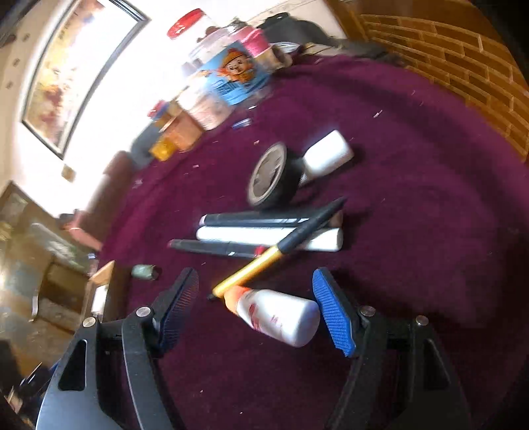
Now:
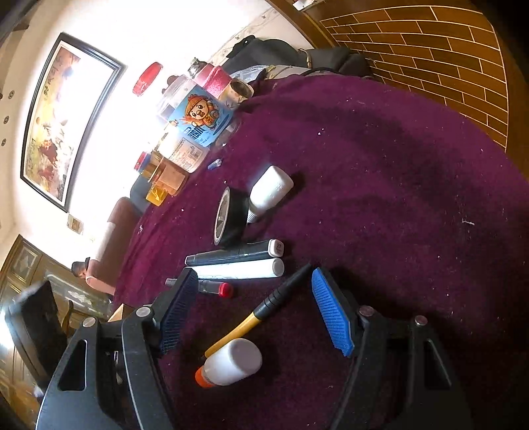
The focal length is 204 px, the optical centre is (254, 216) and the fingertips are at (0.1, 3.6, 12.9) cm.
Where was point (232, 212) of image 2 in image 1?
[286, 170]
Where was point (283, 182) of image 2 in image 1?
[347, 150]
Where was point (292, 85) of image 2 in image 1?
[345, 64]
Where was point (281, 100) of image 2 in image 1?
[333, 74]
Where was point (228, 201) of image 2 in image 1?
[281, 158]
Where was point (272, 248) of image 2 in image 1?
[336, 217]
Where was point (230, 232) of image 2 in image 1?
[276, 191]
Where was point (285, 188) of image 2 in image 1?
[347, 156]
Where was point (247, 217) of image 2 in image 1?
[300, 179]
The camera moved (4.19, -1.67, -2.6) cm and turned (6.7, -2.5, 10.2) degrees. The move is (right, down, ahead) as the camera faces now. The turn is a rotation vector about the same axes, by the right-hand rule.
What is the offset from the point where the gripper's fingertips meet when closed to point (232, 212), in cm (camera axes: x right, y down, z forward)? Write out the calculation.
Same point in image 1: (286, 170)
Lens distortion: small
With the camera's turn undone = (286, 170) rotated by (-6.7, 2.5, -10.2) degrees = (288, 189)
Shift in x = 288 − 232 = 56 px
Pixels from centre = 288 − 254 = 34 px
Depth = (focal length × move right − pixels from centre × move ahead) / shift = (204 × 4.19 − 34 × (-2.6)) / 56 = (854.76 − (-88.4)) / 56 = 943.16 / 56 = 16.8 cm
Right of the camera = (x − centre x) × depth / focal length = (232 − 254) × 16.8 / 204 = -1.8 cm
Down from the camera = (y − centre y) × depth / focal length = (212 − 216) × 16.8 / 204 = -0.3 cm
Offset = (right, down, depth) − fingertips = (-1.8, -0.3, 16.8) − (0.1, 3.6, 12.9) = (-1.9, -3.9, 3.9) cm
If I closed now, would that point be between the fingertips? no
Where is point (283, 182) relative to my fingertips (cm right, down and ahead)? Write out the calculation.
Same point in image 1: (347, 150)
Lens distortion: too large to triangulate
Depth by eye ≈ 16.0 cm
Right of the camera = (x − centre x) × depth / focal length = (283 − 254) × 16.0 / 204 = 2.3 cm
Down from the camera = (y − centre y) × depth / focal length = (182 − 216) × 16.0 / 204 = -2.7 cm
Offset = (right, down, depth) − fingertips = (2.3, -2.7, 16.0) − (0.1, 3.6, 12.9) = (2.2, -6.3, 3.1) cm
If I closed now, would that point be between the fingertips? no
